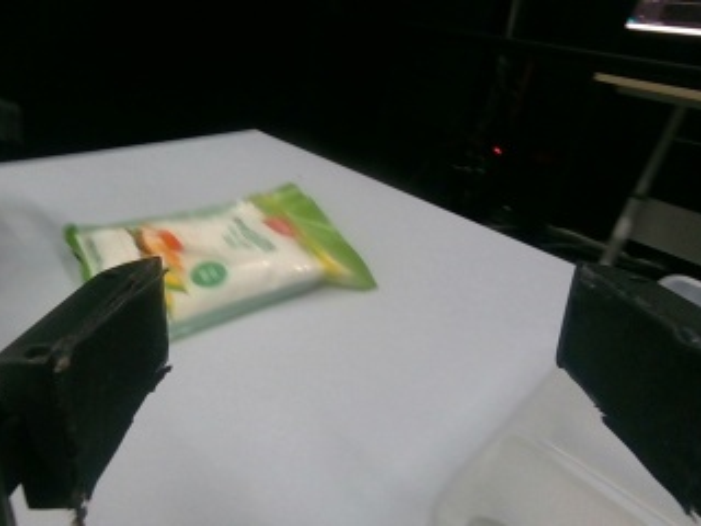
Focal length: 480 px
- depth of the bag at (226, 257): 0.36m
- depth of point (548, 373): 0.34m
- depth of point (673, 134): 1.46m
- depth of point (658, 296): 0.08m
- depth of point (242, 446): 0.25m
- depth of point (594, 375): 0.09m
